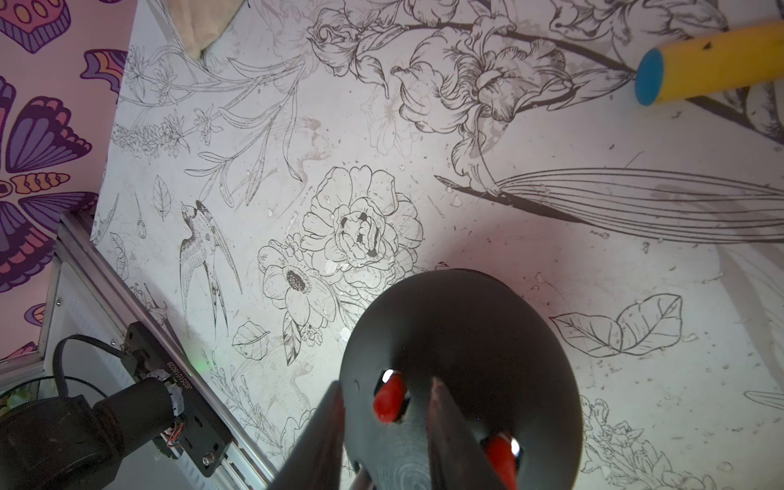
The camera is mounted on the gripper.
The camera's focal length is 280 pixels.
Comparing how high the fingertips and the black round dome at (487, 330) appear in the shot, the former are lower.
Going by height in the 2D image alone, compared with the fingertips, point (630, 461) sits lower.
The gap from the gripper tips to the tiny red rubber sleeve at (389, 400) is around 0.5 centimetres.
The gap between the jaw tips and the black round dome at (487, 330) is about 4.5 centimetres.
